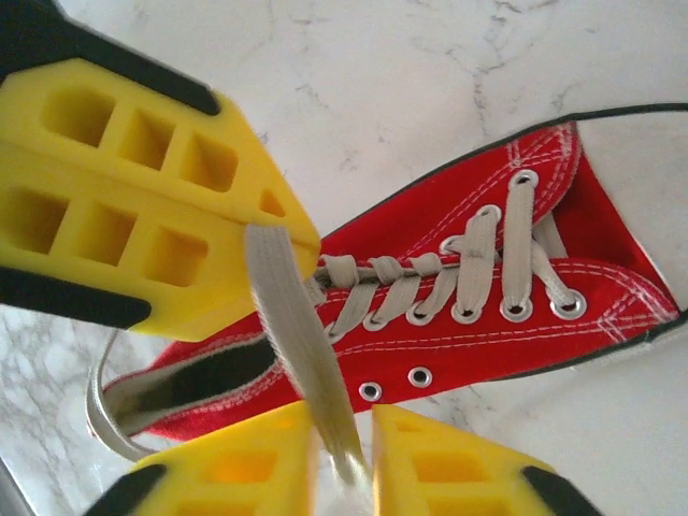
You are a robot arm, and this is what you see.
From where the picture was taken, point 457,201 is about 15.8cm away.
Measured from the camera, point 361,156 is 21.0cm away.
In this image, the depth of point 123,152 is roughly 7.7cm.
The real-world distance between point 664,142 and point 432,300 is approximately 8.3cm.
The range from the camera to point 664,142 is 12.5cm.
